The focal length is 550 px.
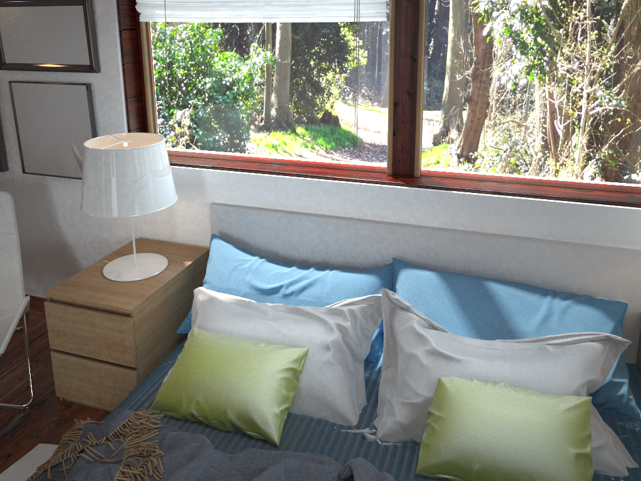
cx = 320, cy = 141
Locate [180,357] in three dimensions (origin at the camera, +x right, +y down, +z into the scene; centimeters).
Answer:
(-49, 76, 192)

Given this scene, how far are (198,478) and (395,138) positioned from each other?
4.85 ft

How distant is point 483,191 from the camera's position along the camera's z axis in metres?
2.22

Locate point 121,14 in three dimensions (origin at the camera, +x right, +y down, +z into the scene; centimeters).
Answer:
(-95, -60, 261)

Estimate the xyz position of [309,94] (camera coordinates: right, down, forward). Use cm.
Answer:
(-5, -22, 251)

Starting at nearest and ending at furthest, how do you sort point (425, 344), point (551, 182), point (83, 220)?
point (425, 344) → point (551, 182) → point (83, 220)

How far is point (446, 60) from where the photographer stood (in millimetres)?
2279

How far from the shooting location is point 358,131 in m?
2.47

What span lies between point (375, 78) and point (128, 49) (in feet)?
4.02

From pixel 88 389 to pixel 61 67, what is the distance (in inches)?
59.1

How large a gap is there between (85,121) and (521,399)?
2.26 meters

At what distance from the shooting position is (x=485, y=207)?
2216mm

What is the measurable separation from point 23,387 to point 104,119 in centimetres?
127

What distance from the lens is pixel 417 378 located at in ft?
5.77

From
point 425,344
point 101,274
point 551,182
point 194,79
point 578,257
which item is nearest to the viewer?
point 425,344

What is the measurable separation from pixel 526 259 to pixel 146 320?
154cm

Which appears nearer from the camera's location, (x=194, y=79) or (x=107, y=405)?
(x=107, y=405)

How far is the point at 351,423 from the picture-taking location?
1793mm

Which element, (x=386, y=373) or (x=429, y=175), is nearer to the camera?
(x=386, y=373)

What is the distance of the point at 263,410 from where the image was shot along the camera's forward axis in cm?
172

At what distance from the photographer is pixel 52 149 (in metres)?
2.85

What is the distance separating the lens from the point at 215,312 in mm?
2106

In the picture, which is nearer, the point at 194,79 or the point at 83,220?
the point at 194,79
